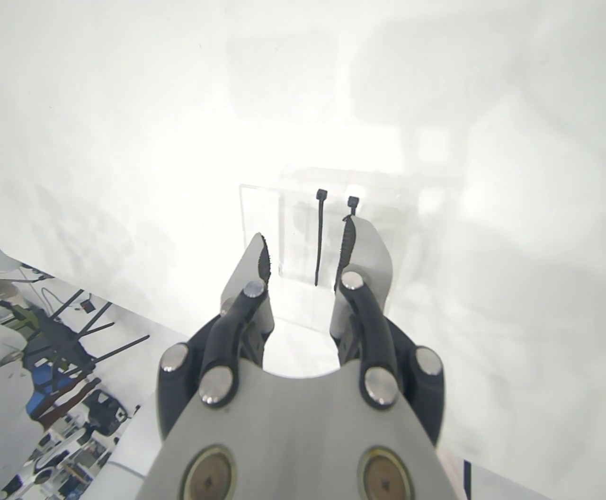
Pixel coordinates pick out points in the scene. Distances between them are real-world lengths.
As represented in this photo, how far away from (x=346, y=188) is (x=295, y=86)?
0.223 ft

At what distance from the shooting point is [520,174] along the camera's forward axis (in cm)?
10.9

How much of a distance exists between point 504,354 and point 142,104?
1.078 feet

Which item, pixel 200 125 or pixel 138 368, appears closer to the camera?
pixel 200 125

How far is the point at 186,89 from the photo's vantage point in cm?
15.0

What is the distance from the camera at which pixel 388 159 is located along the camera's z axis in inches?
4.96

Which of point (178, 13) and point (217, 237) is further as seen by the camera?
point (217, 237)

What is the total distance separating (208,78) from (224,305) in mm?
149

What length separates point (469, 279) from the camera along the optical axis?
13.7 cm

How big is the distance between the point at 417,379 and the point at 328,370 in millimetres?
179

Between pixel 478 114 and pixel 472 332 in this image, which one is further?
pixel 472 332

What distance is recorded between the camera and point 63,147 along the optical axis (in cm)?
22.6

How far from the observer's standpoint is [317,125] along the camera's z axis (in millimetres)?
131

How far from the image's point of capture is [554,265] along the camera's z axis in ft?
0.390

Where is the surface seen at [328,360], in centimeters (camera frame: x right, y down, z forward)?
(2.1, 12.0, 21.2)

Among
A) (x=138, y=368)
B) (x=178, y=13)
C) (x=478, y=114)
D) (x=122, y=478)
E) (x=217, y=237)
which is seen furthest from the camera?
(x=138, y=368)

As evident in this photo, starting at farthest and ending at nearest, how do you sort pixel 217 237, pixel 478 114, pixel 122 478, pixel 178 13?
pixel 122 478 → pixel 217 237 → pixel 178 13 → pixel 478 114

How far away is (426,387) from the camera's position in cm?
6.2

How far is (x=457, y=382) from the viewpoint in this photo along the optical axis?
0.170 metres

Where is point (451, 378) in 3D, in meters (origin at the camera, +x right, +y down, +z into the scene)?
(0.114, 0.110, 0.170)

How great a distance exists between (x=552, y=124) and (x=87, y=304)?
3353 millimetres

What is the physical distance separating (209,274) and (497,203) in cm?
23.9

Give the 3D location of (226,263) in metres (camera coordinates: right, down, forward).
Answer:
(-0.079, 0.024, 0.209)
